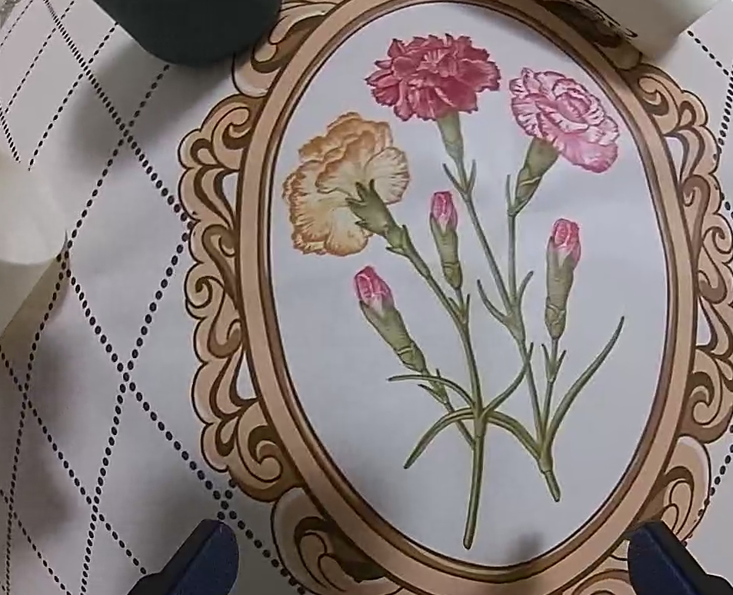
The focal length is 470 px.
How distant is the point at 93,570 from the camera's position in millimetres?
164

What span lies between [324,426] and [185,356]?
58mm

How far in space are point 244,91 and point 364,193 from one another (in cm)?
7.0

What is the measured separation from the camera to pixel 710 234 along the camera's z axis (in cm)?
14.6

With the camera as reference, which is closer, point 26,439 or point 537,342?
point 537,342

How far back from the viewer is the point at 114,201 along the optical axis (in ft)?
0.582

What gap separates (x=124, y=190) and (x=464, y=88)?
14.0 centimetres

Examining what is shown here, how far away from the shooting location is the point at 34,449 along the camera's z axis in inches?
6.81

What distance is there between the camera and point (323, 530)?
0.502ft

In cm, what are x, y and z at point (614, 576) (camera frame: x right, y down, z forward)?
(9.2, 10.2, 13.7)

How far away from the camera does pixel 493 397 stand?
150 millimetres

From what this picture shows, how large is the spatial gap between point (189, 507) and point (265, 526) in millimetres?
32

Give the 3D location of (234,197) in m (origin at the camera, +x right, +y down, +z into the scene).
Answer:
(-0.049, -0.038, 0.170)

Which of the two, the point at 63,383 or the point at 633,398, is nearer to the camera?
the point at 633,398

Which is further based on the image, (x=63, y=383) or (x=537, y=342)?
(x=63, y=383)

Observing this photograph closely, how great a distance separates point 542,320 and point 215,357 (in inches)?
4.52

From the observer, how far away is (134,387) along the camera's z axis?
16.7 cm

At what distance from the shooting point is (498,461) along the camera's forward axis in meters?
0.148

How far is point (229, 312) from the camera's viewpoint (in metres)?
0.165

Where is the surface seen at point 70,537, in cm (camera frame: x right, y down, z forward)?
(-14.2, 10.0, 16.6)

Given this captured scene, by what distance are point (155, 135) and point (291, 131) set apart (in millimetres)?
61
